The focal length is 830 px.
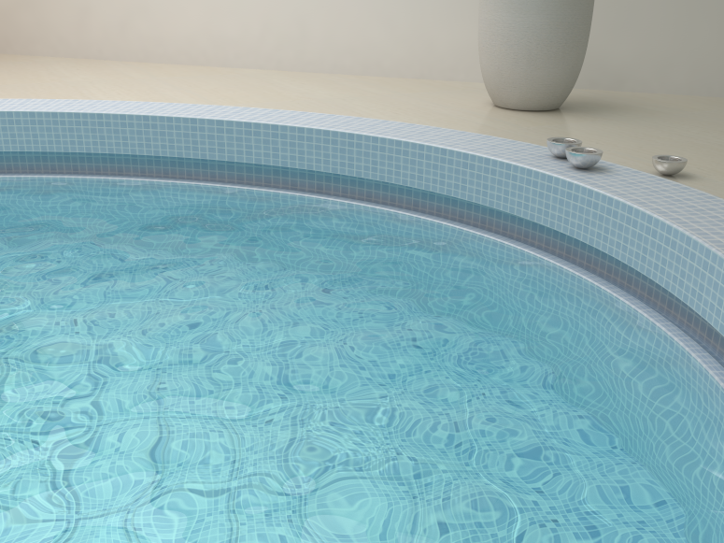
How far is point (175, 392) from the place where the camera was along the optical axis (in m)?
2.18

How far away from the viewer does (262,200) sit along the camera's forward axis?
3.91 m

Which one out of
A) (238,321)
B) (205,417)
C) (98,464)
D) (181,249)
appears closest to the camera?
(98,464)

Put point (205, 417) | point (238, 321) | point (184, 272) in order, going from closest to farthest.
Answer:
point (205, 417)
point (238, 321)
point (184, 272)

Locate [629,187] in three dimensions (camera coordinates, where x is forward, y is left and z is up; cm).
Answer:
(292, -94, 30)

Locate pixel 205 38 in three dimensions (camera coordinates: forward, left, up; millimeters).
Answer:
(6445, 1208, 1791)

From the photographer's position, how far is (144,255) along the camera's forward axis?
316cm

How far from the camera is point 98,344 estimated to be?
244 cm

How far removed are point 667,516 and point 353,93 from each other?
4053 millimetres

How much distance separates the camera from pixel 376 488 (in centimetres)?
179

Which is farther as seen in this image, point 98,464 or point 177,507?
point 98,464

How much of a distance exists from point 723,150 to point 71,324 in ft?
10.0

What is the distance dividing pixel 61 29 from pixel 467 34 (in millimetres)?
3309

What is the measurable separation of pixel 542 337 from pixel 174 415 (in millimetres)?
1134

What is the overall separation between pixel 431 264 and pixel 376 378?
941 millimetres

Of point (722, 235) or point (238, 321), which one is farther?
point (238, 321)

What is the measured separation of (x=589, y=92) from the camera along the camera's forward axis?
5645 millimetres

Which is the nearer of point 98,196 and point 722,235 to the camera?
point 722,235

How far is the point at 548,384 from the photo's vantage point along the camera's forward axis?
2248mm

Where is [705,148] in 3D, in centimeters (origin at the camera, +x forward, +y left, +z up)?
(398, -165, 59)

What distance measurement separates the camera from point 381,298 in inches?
110

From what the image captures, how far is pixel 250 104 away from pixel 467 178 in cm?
190

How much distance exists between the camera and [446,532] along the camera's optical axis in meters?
1.65
